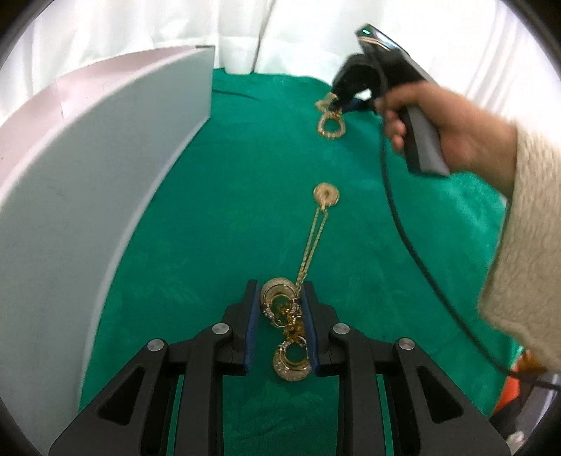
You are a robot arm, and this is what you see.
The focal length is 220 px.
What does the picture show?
A black gripper is over a green surface with small tan and gold-coloured items, while a hand holds a black device at the upper right and a white box-like object stands on the left.
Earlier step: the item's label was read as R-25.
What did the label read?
The label read R-25.
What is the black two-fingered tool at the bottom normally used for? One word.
Gripping
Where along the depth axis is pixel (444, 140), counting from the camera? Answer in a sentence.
Relative to the camera, pixel (444, 140) sits at a depth of 12.5 cm.
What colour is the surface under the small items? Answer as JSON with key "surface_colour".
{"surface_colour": "green"}
